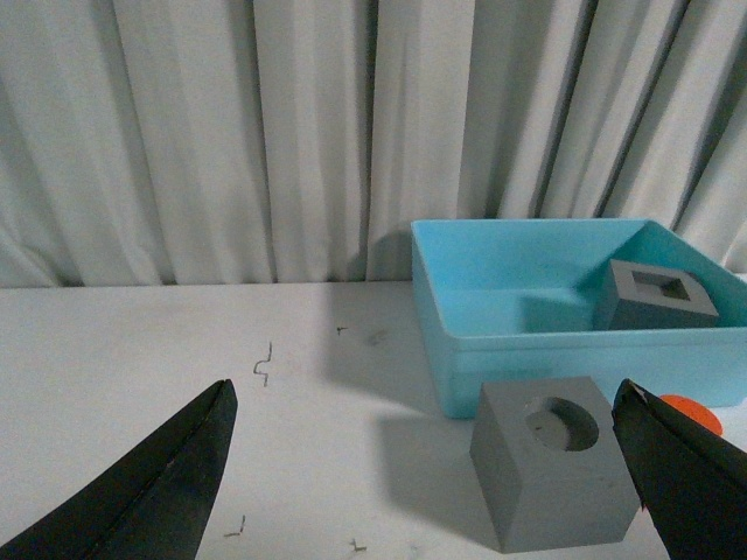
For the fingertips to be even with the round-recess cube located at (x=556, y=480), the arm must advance 10.8 cm.
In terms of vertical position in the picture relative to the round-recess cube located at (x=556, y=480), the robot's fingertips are further up.
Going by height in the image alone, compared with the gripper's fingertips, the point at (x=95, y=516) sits lower.
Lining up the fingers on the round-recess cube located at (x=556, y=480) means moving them 10.3 cm to the right and 17.4 cm down.
